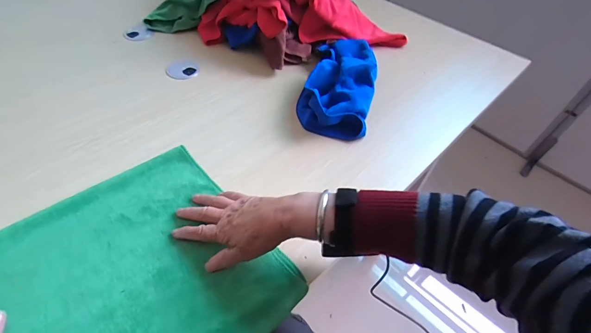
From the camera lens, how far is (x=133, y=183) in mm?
475

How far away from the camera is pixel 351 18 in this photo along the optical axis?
789 mm

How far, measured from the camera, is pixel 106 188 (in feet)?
1.52

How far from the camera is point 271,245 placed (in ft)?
1.20

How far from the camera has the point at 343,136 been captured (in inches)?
22.88

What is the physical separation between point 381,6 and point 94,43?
2.764ft

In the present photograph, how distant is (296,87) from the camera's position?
668 millimetres

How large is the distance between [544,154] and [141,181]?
6.804 feet

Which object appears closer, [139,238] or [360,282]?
[139,238]

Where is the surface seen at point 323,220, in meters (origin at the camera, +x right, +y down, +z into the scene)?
(0.029, 0.056, 0.340)

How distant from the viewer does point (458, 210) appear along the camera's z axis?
0.29 metres

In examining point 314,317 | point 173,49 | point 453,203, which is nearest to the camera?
point 453,203

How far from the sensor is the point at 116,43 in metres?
0.78

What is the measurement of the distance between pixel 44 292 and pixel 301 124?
43.8 centimetres

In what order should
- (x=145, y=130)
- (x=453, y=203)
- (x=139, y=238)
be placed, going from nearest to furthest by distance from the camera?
(x=453, y=203) < (x=139, y=238) < (x=145, y=130)

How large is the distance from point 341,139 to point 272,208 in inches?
10.12

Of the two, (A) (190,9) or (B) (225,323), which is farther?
(A) (190,9)

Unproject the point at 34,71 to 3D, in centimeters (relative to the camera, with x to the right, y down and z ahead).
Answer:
(-58.6, -21.4, 72.6)

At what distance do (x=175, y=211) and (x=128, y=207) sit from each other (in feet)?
0.22

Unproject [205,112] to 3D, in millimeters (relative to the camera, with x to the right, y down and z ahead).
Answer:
(-173, -104, 624)

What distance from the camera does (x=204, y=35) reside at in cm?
76.5

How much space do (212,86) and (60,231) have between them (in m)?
0.38

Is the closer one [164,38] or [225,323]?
[225,323]
